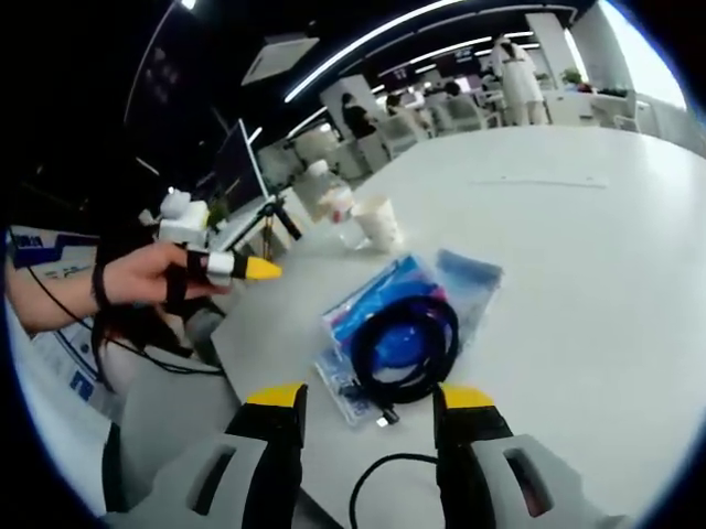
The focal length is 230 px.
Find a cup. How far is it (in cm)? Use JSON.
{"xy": [373, 214], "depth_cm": 33.4}
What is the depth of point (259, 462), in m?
0.045
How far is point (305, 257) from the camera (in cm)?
53.4
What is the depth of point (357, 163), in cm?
356.6
